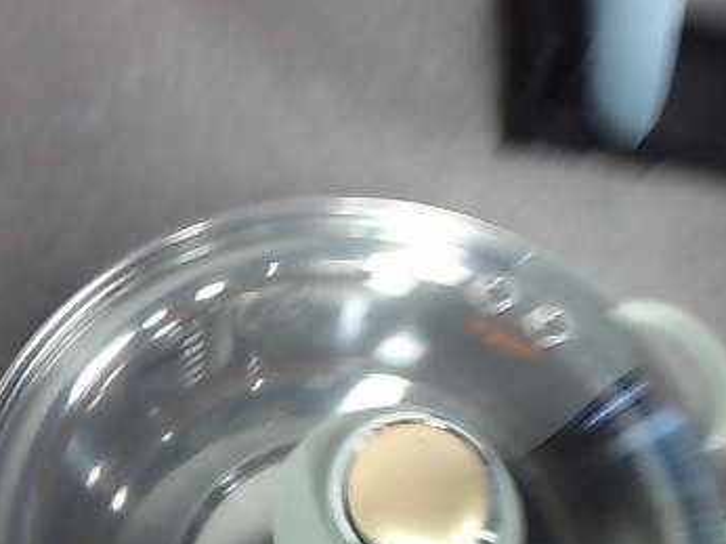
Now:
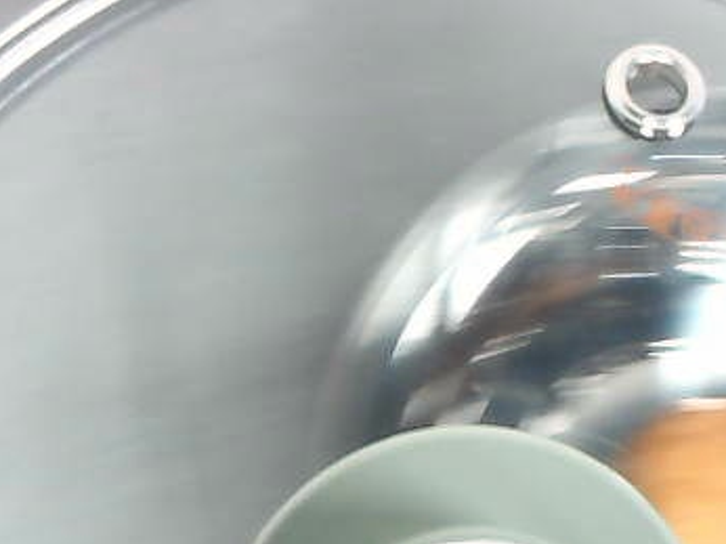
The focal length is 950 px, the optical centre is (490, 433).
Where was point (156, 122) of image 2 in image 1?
out of view
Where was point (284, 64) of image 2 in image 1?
out of view
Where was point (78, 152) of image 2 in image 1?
out of view
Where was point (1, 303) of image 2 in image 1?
out of view
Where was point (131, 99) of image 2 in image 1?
out of view
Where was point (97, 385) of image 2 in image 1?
out of view
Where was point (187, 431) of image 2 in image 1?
out of view
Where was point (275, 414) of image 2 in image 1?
out of view
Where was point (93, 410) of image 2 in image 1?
out of view
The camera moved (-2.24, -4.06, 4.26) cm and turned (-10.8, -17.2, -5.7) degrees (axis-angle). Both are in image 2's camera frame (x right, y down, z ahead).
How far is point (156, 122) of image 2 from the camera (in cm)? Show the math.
In image 1: out of view, so can't triangulate
Depth ≈ 42.8 cm
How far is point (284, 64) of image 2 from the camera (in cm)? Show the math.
In image 1: out of view, so can't triangulate
Depth ≈ 43.2 cm
